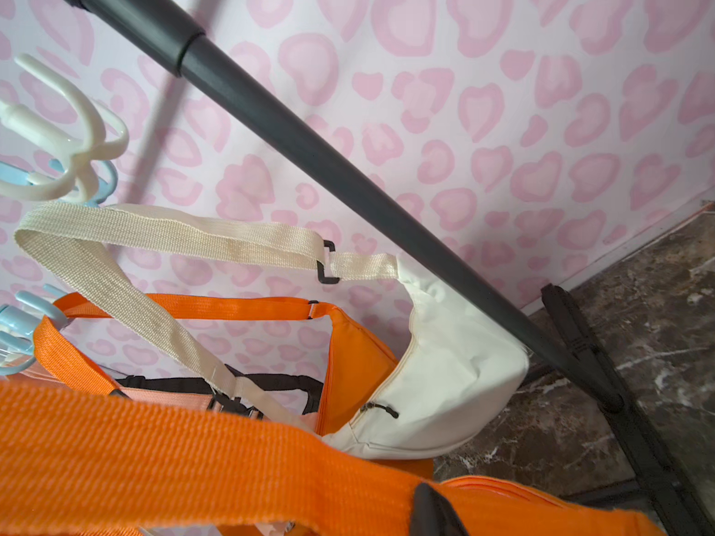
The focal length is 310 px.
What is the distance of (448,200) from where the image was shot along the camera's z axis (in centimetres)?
44.9

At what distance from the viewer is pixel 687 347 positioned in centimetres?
33.1

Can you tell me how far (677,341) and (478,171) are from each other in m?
0.30

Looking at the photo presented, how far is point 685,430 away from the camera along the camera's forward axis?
0.30 metres

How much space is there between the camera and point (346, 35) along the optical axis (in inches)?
13.29

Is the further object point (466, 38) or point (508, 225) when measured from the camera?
point (508, 225)

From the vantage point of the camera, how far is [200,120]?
0.39 meters

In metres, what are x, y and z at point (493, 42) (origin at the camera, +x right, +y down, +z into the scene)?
(0.153, -0.236, 0.336)

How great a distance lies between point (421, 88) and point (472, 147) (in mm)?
98

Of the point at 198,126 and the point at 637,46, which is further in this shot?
the point at 198,126

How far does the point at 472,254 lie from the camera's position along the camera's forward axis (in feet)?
1.60

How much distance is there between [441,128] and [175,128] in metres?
0.34

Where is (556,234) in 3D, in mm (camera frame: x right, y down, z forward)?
(286, -45, 426)

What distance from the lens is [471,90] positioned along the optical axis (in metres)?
0.37

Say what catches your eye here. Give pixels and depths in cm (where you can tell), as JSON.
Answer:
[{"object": "rack", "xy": [317, 153], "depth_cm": 16.2}, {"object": "hook", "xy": [84, 148]}]

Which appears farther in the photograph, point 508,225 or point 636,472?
point 508,225

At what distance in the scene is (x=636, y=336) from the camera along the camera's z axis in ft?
1.24

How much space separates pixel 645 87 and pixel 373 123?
296mm
